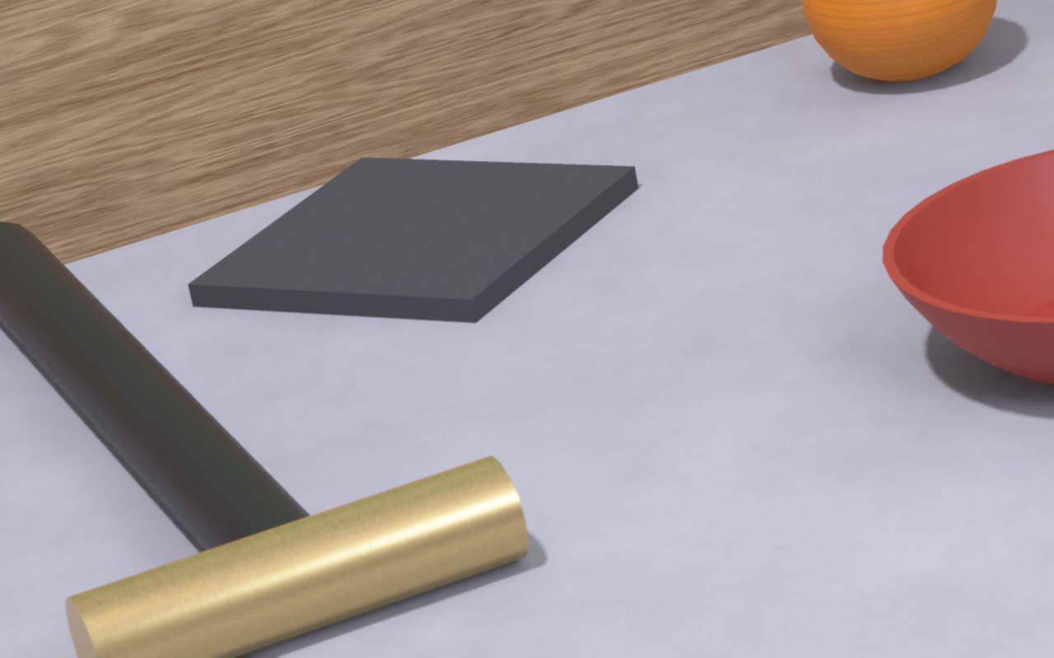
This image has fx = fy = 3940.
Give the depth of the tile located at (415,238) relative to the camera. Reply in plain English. From the lens, the tile located at (415,238) is about 1167 millimeters away.
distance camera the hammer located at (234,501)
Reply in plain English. The distance from the camera to the hammer located at (234,501) comes out to 973 millimeters.
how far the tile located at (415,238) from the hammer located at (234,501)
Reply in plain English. The distance of the tile located at (415,238) from the hammer located at (234,501) is about 210 millimeters.
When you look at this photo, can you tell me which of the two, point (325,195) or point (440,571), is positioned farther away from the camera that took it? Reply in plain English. Of the two, point (325,195) and point (440,571), the farther is point (325,195).
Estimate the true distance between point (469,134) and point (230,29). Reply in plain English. The estimated distance from point (230,29) to point (469,134) is 117 millimeters.
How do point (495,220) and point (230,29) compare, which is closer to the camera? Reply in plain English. Comparing point (495,220) with point (230,29), the nearer to the camera is point (495,220).
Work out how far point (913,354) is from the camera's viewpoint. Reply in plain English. By my estimate, point (913,354) is 1043 millimeters from the camera.
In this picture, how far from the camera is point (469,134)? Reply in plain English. The camera sees point (469,134) at a depth of 1643 millimeters.
